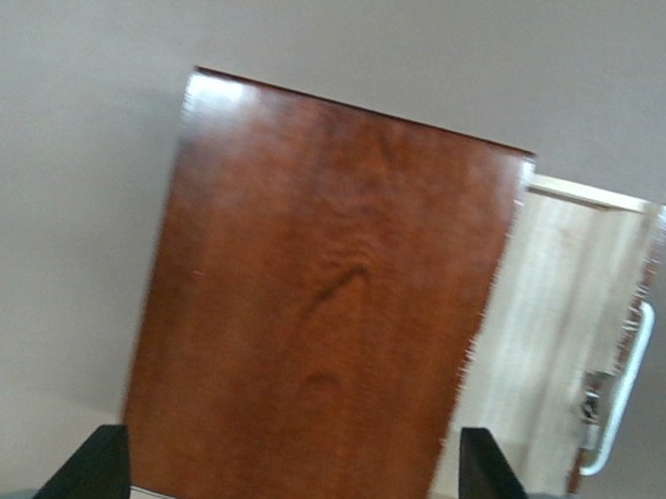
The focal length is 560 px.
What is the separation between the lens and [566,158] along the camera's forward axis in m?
0.608

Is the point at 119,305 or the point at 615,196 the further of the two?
the point at 119,305

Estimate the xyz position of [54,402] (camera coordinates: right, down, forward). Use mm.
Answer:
(-345, 189, 691)

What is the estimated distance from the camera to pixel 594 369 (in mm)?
462

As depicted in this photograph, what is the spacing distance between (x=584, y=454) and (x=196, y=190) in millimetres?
374

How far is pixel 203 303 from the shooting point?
1.436 ft

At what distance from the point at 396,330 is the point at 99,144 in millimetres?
424

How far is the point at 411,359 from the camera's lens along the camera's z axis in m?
0.431

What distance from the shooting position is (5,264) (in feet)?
2.198

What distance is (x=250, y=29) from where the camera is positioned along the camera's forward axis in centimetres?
61.2

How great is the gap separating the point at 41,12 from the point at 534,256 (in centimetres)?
59.2

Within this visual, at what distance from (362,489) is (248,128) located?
0.295m

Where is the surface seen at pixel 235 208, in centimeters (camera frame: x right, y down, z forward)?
(-7.4, -3.1, 42.5)

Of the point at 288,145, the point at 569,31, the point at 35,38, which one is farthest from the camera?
the point at 35,38

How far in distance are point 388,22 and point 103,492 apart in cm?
56.8

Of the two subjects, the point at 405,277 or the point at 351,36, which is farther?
the point at 351,36

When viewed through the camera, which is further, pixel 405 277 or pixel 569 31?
pixel 569 31

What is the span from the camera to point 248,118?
415 mm

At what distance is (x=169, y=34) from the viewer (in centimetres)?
61.9

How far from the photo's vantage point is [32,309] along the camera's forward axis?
0.676 m

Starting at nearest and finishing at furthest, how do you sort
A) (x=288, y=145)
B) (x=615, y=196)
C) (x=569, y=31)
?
(x=288, y=145) < (x=615, y=196) < (x=569, y=31)

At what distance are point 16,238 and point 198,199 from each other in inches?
14.35

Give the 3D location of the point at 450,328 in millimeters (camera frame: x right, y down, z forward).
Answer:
(88, 60, 426)
